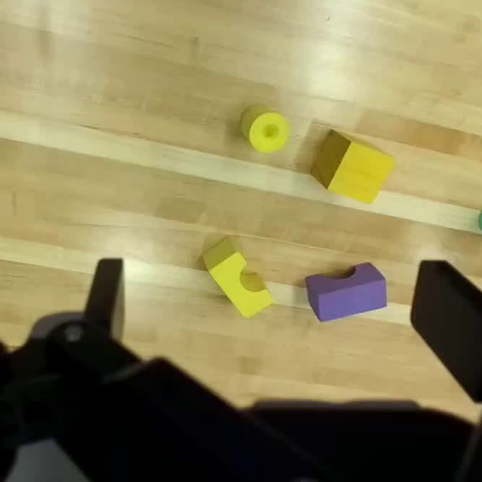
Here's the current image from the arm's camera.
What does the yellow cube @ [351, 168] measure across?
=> 6.8 cm
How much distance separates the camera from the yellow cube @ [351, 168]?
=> 49.7 cm
